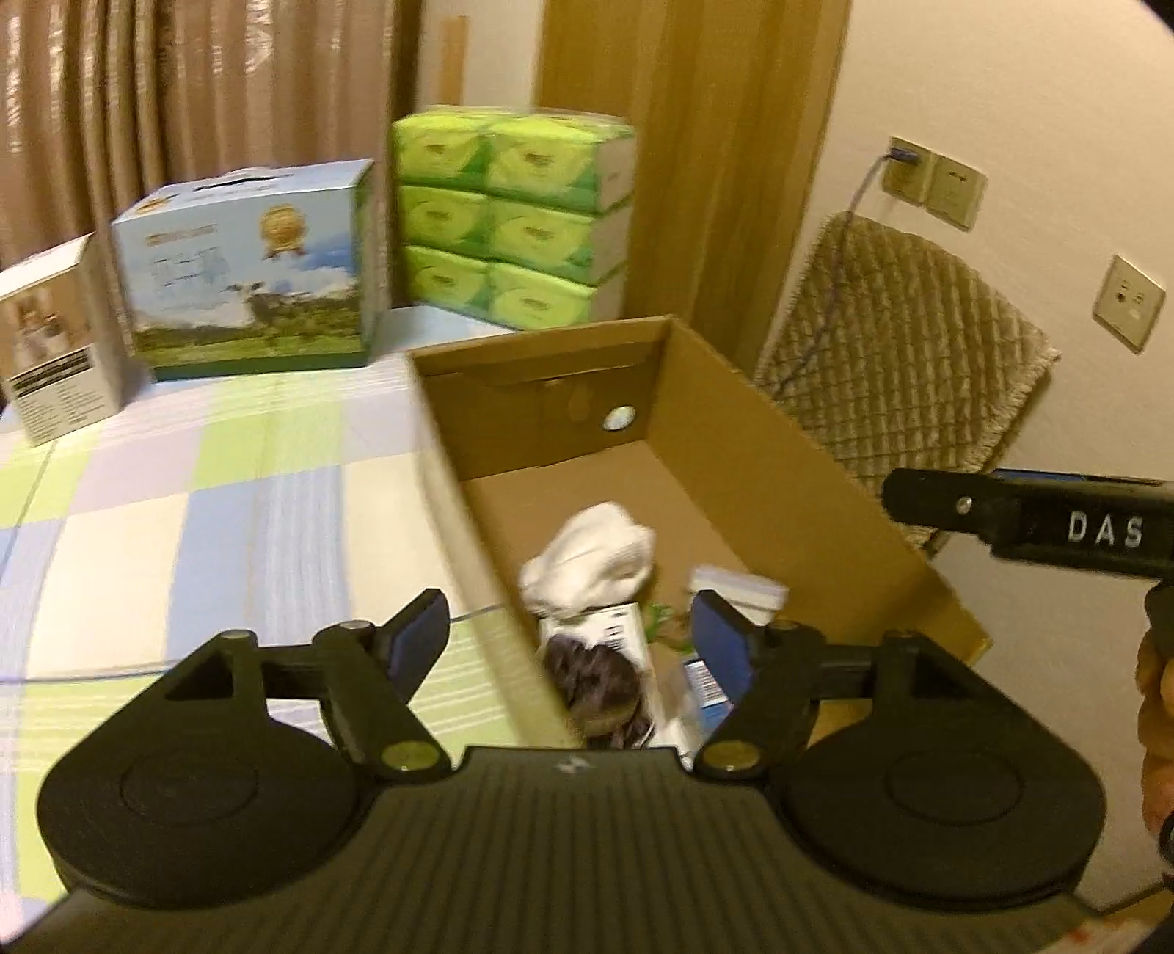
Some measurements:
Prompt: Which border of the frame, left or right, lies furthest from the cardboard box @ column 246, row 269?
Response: right

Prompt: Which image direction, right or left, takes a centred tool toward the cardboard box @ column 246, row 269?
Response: left

